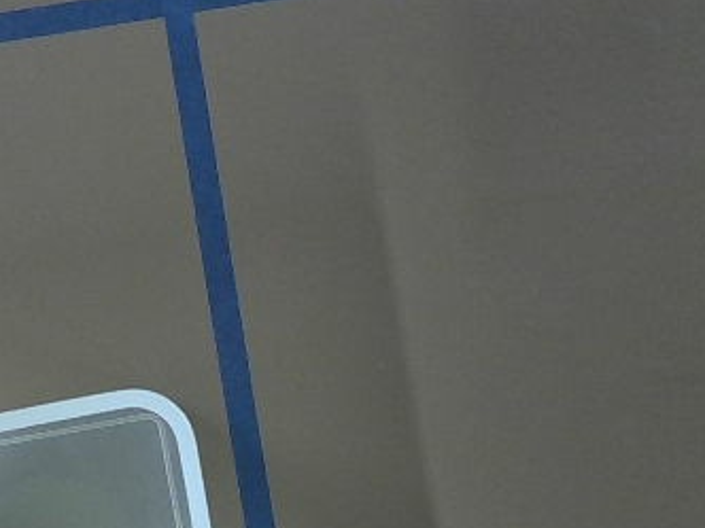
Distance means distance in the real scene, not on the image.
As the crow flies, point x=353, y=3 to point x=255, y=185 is 6.9 centimetres.
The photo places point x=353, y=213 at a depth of 33.4 centimetres.
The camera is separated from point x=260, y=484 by 32.6 centimetres.
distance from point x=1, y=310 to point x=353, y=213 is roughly 12.2 centimetres
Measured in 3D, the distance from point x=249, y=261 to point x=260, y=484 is 7.5 centimetres.
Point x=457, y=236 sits 33.8 centimetres from the camera.
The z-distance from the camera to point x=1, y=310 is 31.8 centimetres.
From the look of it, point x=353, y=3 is 33.6 centimetres from the camera.
